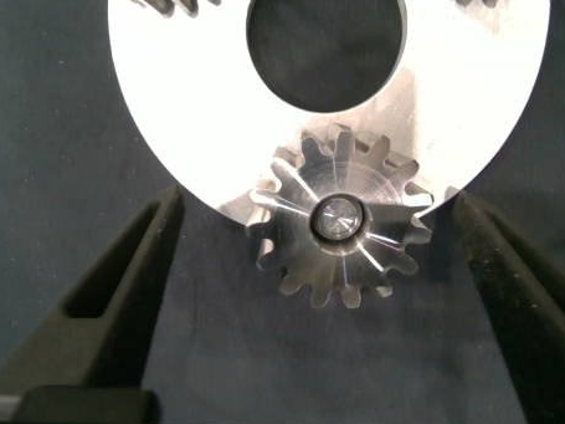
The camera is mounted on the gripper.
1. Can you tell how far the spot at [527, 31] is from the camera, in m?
0.131 meters.
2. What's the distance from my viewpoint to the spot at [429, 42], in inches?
5.2 inches.
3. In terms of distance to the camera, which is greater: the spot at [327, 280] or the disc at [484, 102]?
The disc at [484, 102].
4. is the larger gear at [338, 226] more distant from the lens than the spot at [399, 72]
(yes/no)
No.
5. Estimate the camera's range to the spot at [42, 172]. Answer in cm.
14.8 centimeters.
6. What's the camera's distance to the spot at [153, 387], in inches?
6.6 inches.
